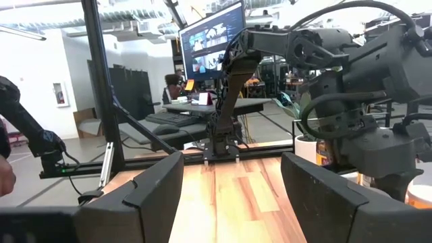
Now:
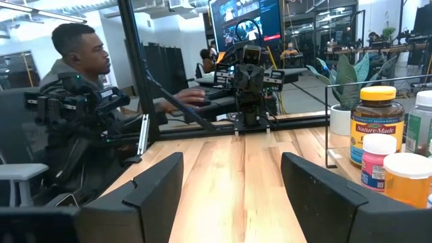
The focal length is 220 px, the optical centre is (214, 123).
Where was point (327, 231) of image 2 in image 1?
on the gripper
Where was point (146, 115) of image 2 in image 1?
[110, 143]
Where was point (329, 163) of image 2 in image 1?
hidden
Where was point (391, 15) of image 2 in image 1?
hidden
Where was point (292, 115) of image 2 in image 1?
[260, 144]
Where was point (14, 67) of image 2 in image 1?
out of view
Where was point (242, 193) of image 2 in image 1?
[215, 229]
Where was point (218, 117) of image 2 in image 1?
[185, 145]
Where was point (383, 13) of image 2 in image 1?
hidden
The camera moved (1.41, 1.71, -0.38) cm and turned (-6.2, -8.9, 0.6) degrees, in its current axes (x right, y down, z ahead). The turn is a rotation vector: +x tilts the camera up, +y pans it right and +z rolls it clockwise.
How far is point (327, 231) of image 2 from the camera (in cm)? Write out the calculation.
Match in image 1: it moves with the camera, so can't triangulate
Estimated depth ≈ 7.1 cm
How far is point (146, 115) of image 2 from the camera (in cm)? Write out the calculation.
Match in image 1: (110, 143)
Lens distortion: small
Without the rotation = (110, 143) rotated by (6.2, 8.9, -0.6) degrees = (150, 119)
Parallax in x = 150 - 146 = 4 px, too small to triangulate
Estimated depth ≈ 79.5 cm
